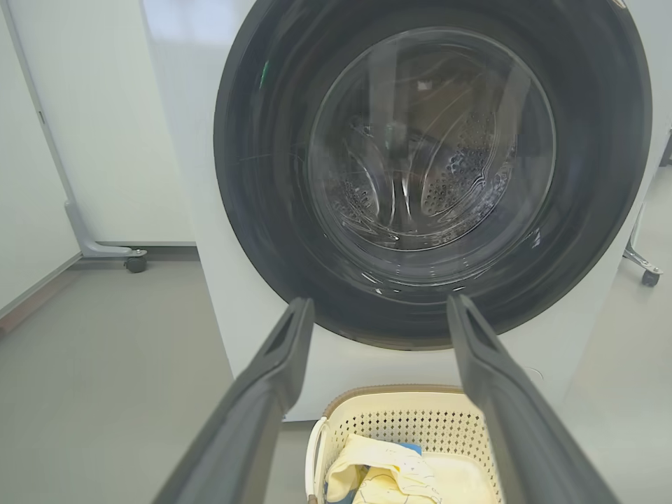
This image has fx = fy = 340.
What distance is pixel (101, 387) from the camera at? Roughly is fine. Spell it out.
seventy-five centimetres
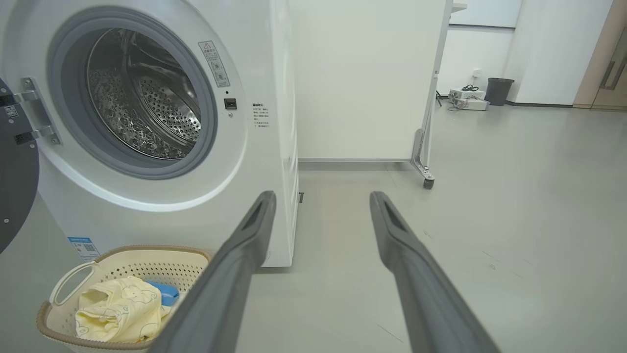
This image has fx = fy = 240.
What distance is pixel (424, 139) from the camera at? Roughly is fine. Spell it out.
one hundred nineteen centimetres
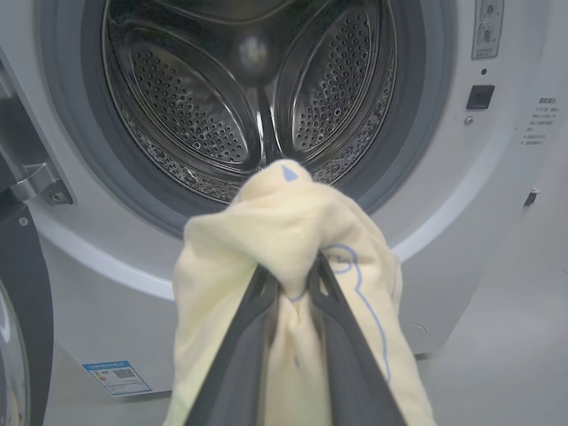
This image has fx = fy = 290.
What distance is pixel (515, 87) from the camera at? Roughly is fine. Spell it out.
twenty-six centimetres
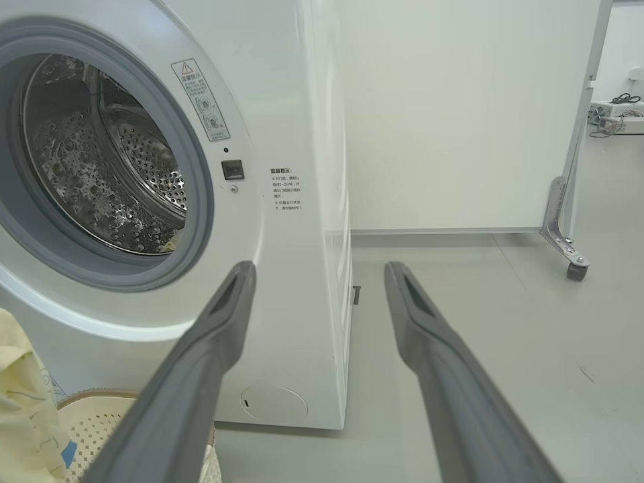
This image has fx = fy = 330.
What distance is pixel (525, 290) from the camera at? Roughly is fine. Spell it out.
ninety centimetres
